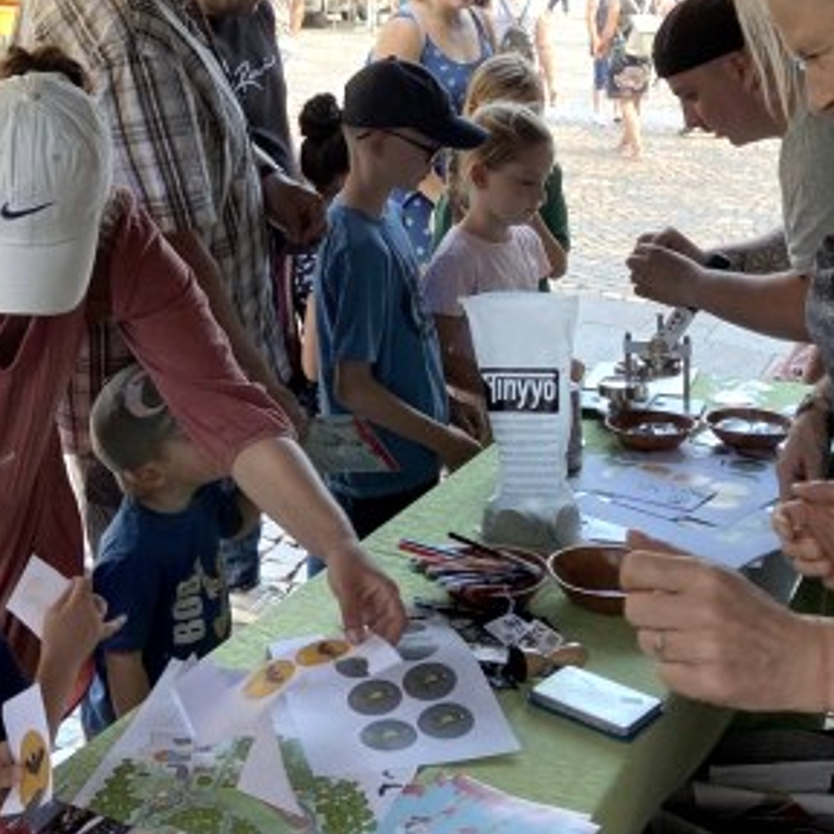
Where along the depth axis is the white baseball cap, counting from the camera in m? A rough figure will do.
2.1 metres
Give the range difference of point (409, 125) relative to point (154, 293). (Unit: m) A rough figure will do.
0.7 metres
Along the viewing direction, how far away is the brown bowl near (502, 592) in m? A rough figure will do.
2.3 metres
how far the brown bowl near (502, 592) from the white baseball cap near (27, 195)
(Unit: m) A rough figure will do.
0.7 metres
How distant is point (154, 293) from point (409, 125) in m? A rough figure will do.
0.8 metres
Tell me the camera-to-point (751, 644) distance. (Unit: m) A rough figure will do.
1.6 metres
